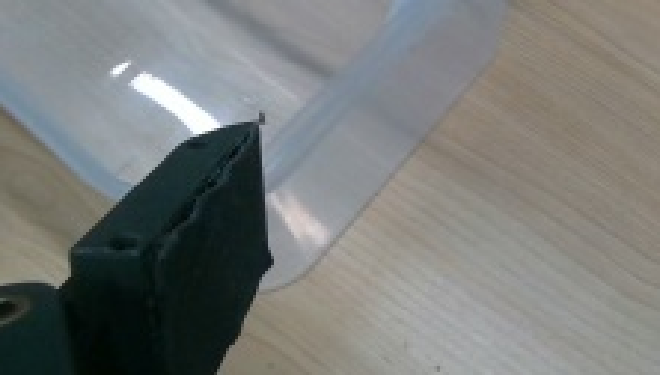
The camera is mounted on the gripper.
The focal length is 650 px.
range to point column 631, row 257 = 24.6 cm
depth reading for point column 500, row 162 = 27.0 cm
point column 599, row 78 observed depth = 28.1 cm
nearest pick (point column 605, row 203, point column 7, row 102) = point column 7, row 102
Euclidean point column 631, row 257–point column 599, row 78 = 8.6 cm
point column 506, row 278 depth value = 25.0 cm
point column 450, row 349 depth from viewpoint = 24.2 cm
